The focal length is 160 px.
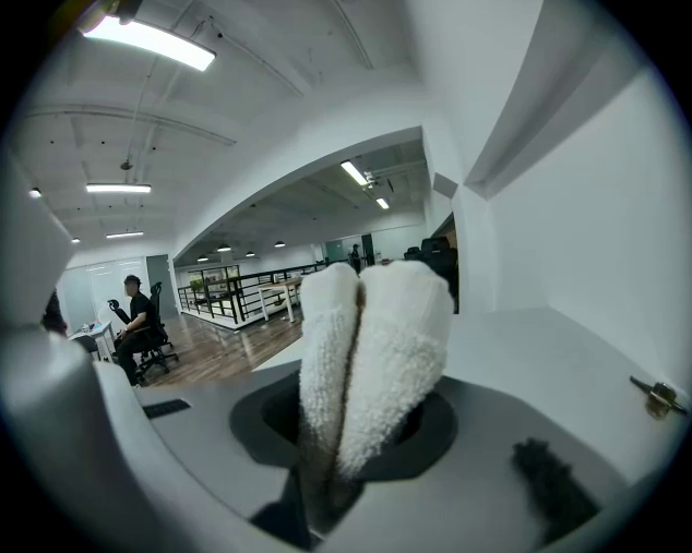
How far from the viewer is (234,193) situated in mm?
2253

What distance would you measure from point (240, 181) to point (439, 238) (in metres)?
3.004

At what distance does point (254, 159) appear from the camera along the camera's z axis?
196.0cm

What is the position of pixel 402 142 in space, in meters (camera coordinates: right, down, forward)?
(0.557, -1.346, 1.322)

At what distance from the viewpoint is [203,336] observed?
2.583 m

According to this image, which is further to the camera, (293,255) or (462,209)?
(293,255)

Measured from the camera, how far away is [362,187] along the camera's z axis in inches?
154.77

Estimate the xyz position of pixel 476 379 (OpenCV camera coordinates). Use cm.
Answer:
(26.2, 20.7, 24.4)

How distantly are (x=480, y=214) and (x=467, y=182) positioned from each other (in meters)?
0.247

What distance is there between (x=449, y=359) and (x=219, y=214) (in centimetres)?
363.8

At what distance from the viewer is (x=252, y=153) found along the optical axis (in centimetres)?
196.8

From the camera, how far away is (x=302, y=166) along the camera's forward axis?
5.318ft

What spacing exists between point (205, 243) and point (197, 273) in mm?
1010

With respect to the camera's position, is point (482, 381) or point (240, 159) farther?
point (240, 159)

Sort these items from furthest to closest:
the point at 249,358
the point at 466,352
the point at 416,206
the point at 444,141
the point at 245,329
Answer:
the point at 416,206 → the point at 245,329 → the point at 249,358 → the point at 444,141 → the point at 466,352

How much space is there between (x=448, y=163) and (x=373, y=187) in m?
3.274

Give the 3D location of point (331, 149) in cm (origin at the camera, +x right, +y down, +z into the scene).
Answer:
(-15.6, -131.3, 145.2)

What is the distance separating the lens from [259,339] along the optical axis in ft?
7.801

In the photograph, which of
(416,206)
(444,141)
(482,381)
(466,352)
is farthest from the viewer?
(416,206)

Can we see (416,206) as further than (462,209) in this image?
Yes

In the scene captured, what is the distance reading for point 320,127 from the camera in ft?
4.792

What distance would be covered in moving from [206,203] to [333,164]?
3050 millimetres

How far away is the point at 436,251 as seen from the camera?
68.84 inches
